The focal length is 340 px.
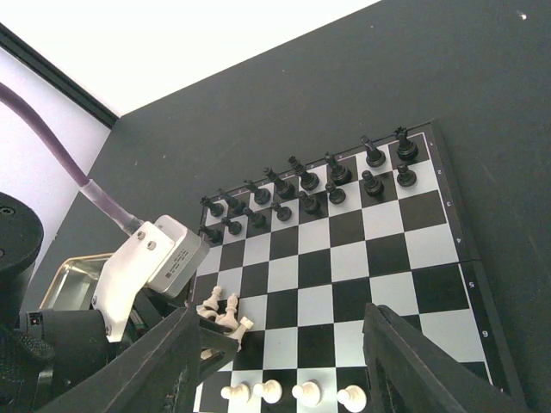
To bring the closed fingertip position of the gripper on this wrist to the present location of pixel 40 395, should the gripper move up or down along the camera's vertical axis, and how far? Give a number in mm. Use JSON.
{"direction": "down", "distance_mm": 64}

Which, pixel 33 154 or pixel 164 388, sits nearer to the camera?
pixel 164 388

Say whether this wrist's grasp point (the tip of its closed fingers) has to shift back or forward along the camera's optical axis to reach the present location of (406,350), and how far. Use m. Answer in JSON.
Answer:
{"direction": "back", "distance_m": 0.030}

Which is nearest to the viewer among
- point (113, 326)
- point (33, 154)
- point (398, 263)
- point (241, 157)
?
point (113, 326)

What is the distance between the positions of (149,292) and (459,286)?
0.217m

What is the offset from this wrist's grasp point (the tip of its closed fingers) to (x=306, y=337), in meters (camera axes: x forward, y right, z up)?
(0.170, 0.025, -0.070)

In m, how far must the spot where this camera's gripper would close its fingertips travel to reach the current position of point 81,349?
0.150

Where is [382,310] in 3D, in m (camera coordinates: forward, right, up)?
(0.085, 0.028, -0.026)

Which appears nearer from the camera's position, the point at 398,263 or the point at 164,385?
the point at 164,385

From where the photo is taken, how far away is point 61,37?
0.692 meters

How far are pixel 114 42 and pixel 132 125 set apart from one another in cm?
16.9

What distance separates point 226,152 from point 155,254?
30.9cm

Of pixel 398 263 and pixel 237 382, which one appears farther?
pixel 237 382

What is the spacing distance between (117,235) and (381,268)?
43.8 cm

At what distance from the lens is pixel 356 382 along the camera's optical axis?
0.229 metres

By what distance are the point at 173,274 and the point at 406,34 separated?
394 mm

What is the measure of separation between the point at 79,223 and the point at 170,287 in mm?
533

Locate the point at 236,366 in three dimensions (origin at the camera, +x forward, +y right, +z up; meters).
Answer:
(0.285, -0.030, -0.136)

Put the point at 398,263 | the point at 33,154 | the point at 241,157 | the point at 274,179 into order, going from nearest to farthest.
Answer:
1. the point at 398,263
2. the point at 274,179
3. the point at 241,157
4. the point at 33,154

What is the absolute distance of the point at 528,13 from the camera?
0.328 m

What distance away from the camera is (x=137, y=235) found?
215mm

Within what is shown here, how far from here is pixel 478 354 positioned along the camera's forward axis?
201 millimetres

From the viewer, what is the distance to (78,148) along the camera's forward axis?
32.15 inches

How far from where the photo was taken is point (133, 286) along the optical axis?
198mm

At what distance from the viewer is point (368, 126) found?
36.5 centimetres

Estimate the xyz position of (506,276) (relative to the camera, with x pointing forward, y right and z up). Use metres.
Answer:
(0.227, 0.160, -0.047)

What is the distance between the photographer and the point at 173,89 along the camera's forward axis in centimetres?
76.6
